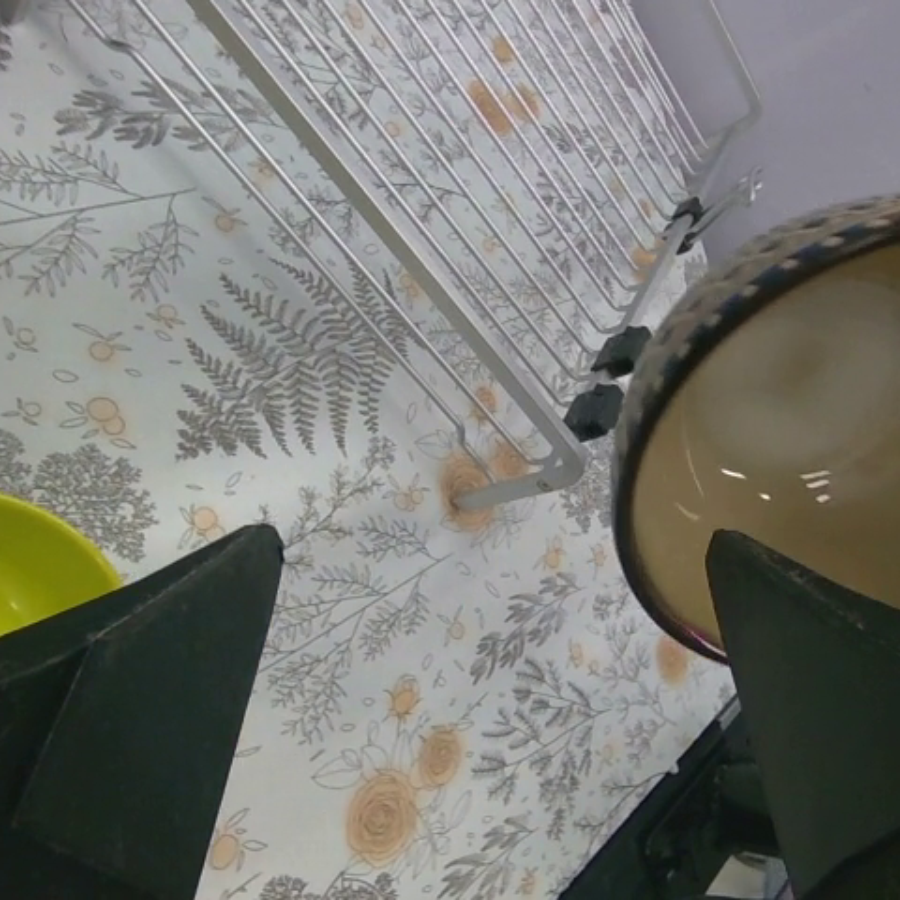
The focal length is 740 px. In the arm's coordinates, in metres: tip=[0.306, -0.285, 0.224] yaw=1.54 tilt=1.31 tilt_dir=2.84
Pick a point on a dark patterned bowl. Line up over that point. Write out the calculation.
Dark patterned bowl: at (878, 398)
Where the gripper would land: (122, 613)
Offset right in the picture ≈ 0.052 m
Offset up in the picture ≈ 0.031 m
Picture right, in the arm's axes = (cos(yaw), sin(yaw)) = (cos(1.54), sin(1.54)) = (0.031, 1.000)
Picture up, in the arm's axes = (-sin(yaw), cos(yaw)) = (-1.000, 0.031)
Move = offset right · picture right + offset up · picture up = 0.052 · (0.031, 1.000) + 0.031 · (-1.000, 0.031) = (-0.029, 0.053) m
New position = tip + move = (0.306, -0.285) + (-0.029, 0.053) = (0.277, -0.232) m
Distance to move = √((-0.029)² + 0.053²) = 0.060 m
Lined up already (within 0.02 m)? 0.060 ≥ 0.02, so no
